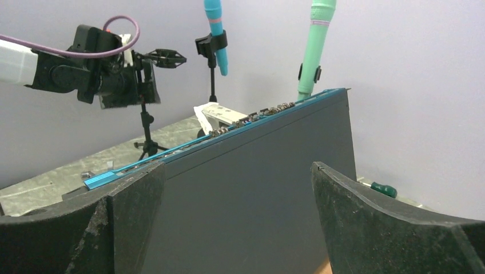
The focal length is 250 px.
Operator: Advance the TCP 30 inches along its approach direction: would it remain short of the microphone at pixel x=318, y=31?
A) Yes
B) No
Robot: B) No
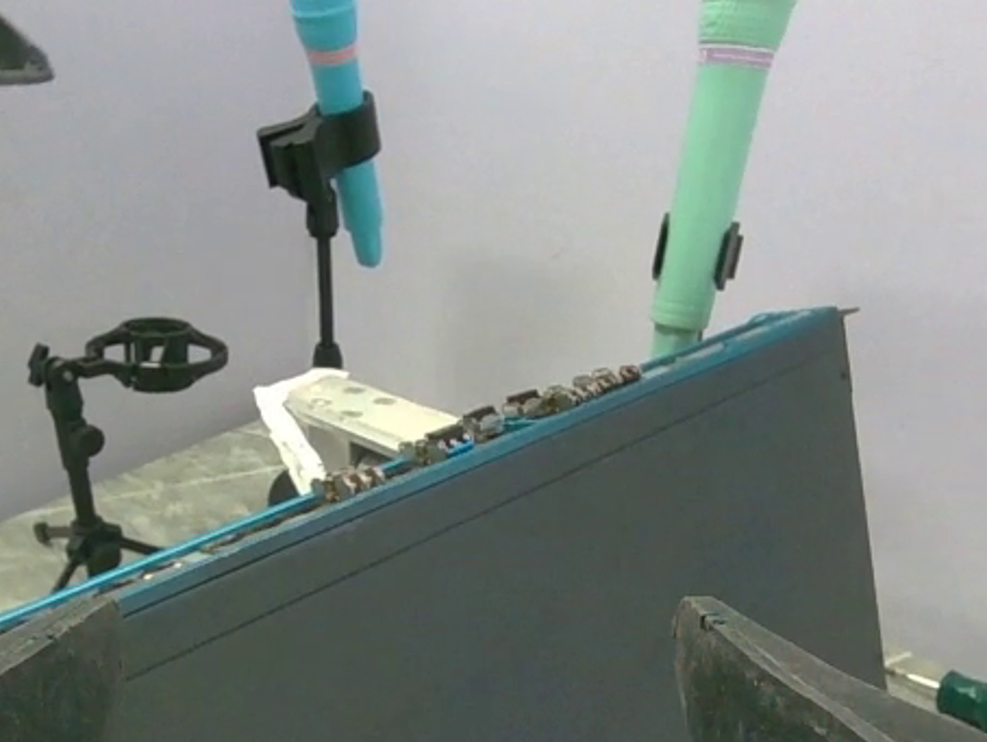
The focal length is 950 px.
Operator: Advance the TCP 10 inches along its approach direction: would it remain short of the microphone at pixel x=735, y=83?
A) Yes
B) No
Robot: A) Yes
